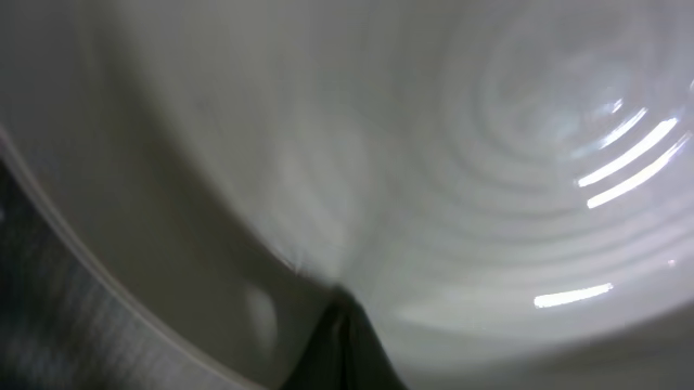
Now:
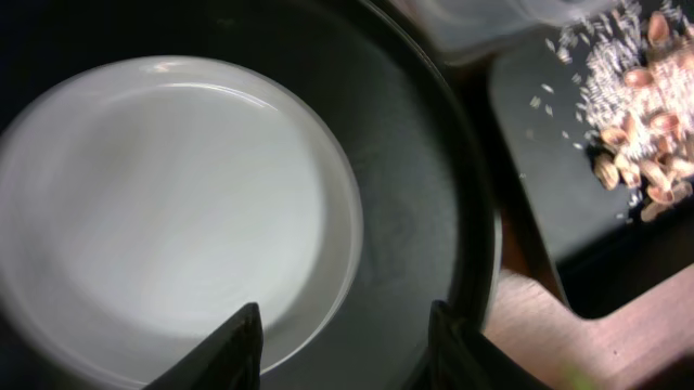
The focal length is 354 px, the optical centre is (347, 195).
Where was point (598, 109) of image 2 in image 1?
out of view
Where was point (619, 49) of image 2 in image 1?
out of view
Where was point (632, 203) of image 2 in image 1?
out of view
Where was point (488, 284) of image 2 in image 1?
out of view
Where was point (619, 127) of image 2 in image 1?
out of view
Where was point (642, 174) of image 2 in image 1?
out of view
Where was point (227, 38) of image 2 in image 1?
out of view
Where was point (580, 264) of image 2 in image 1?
out of view
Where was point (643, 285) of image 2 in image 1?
out of view
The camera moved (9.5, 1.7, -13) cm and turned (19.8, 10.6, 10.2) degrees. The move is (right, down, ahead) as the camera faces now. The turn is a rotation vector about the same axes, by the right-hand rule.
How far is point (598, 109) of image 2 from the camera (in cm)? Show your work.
Same point in image 1: out of view, so can't triangulate
Depth ≈ 24.7 cm
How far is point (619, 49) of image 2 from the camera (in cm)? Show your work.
Same point in image 1: out of view, so can't triangulate
Depth ≈ 24.2 cm
